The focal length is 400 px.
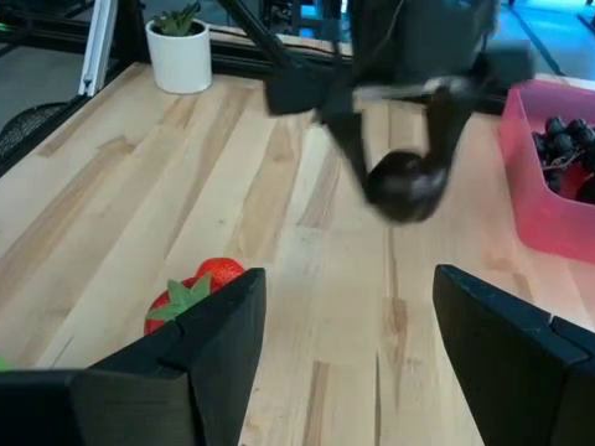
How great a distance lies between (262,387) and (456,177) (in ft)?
1.024

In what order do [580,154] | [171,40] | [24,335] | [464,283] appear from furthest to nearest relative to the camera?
[171,40], [580,154], [24,335], [464,283]

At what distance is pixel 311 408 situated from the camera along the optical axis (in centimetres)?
25.7

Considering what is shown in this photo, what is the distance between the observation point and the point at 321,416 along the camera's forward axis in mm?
253

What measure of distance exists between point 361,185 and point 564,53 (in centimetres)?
384.8

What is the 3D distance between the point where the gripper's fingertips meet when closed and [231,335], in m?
0.042

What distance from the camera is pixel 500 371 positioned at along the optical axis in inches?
2.90

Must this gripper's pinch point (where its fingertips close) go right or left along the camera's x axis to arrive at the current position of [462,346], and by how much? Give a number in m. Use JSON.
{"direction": "right", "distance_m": 0.020}

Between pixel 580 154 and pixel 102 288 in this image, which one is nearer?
pixel 102 288

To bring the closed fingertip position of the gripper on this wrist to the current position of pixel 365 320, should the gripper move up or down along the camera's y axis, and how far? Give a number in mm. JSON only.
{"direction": "down", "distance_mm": 56}

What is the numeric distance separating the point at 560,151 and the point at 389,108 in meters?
0.231

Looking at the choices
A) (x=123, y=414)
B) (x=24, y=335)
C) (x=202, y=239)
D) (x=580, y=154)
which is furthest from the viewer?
(x=580, y=154)

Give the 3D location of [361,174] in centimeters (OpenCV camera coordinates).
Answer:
(4.6, -3.5, 28.8)

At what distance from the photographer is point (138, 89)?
539 mm

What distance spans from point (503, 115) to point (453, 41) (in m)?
0.351

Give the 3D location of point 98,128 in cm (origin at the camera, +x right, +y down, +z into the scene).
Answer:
(-22.4, -10.7, 46.7)

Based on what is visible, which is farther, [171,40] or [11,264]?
[171,40]

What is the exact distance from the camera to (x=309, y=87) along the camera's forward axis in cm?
25.5

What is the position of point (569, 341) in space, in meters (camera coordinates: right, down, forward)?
(0.044, 0.019, 0.063)

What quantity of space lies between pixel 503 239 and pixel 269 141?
0.272 metres

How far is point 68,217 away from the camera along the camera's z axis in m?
0.365

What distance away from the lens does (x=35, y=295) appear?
0.306 meters

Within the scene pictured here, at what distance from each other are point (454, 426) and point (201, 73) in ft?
1.592

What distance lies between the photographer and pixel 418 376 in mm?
275

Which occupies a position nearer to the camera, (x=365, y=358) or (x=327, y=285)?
(x=365, y=358)

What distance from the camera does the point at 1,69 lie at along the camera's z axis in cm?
239.5

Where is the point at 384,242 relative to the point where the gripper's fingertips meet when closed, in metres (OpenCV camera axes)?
(0.063, 0.000, 0.258)
